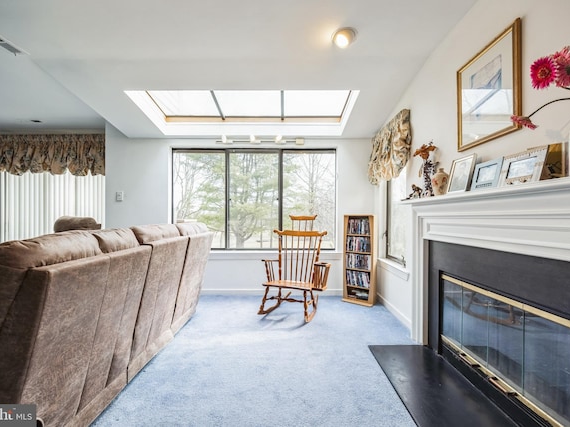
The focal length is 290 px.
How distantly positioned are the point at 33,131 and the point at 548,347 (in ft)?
20.3

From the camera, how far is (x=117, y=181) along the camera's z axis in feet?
12.9

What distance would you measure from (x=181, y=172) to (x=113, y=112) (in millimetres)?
1137

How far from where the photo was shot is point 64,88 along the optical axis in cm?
312

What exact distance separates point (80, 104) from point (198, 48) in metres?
2.22

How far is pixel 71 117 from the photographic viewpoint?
390 centimetres

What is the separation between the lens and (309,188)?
4106mm

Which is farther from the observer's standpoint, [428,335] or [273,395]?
[428,335]

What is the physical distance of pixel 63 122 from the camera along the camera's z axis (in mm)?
4090

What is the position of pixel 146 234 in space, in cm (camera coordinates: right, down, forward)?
(-85, 13, 178)

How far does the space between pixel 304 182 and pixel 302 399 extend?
2.89 metres

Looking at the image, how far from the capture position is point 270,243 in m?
4.13

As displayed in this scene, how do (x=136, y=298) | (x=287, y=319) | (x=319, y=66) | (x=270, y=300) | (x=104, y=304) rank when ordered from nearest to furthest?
(x=104, y=304), (x=136, y=298), (x=319, y=66), (x=287, y=319), (x=270, y=300)

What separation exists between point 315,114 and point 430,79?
170cm

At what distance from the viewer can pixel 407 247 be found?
2.80 m

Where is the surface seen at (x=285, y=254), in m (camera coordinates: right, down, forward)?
(0.00, 0.53, 3.73)

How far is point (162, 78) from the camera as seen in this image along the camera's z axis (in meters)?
2.62

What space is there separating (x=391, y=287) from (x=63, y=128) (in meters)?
5.12

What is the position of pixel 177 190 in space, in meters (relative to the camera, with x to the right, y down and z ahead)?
(-1.53, -0.33, 4.12)

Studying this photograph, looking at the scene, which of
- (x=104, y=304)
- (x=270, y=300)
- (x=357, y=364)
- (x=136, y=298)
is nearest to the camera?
(x=104, y=304)

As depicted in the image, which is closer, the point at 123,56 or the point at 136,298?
the point at 136,298

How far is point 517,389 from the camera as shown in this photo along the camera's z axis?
1420 millimetres

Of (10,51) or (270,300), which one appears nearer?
(10,51)
